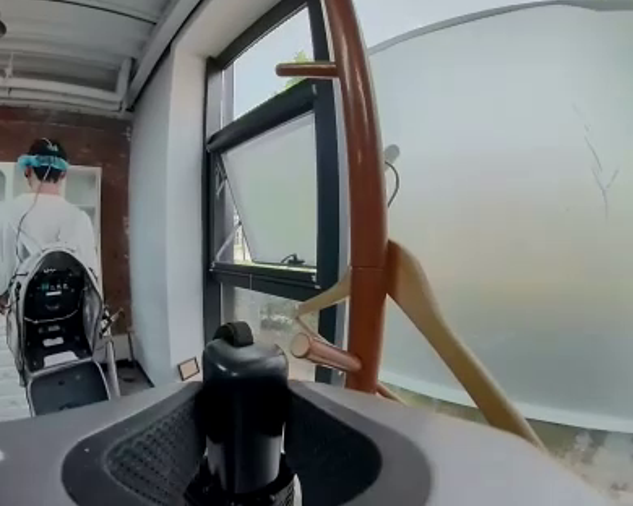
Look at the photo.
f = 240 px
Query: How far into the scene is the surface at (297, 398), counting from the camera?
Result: Its depth is about 94 millimetres.
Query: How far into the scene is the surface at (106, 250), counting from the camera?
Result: Its depth is about 1701 millimetres.
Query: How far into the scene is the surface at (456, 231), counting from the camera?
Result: Its depth is about 748 millimetres.
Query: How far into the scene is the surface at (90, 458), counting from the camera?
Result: Its depth is about 31 millimetres.
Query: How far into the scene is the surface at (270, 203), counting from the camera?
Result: Its depth is about 1311 millimetres.
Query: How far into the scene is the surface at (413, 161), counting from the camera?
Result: Its depth is about 814 millimetres.
